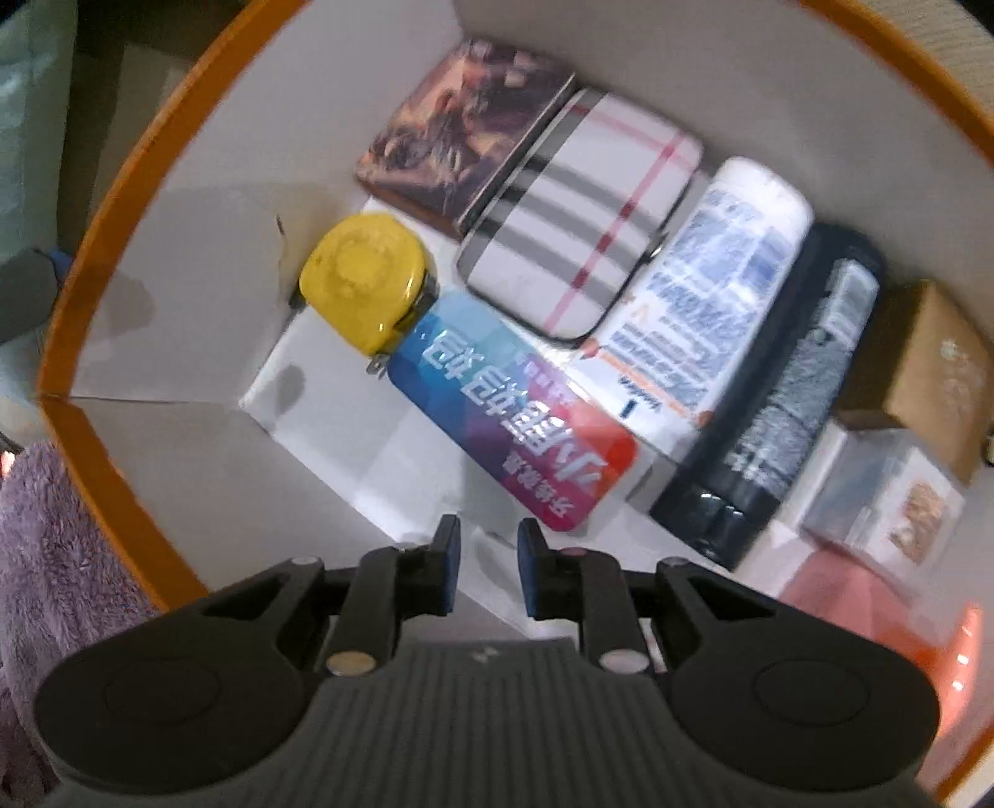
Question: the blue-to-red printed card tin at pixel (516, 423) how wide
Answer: 49 mm

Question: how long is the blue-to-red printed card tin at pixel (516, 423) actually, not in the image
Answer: 99 mm

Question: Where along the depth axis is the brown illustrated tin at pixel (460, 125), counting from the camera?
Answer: 165 mm

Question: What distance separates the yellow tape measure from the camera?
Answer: 177 mm

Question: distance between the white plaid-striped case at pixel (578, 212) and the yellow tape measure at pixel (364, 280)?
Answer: 90 mm

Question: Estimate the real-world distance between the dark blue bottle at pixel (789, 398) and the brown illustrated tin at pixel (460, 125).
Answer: 169 mm

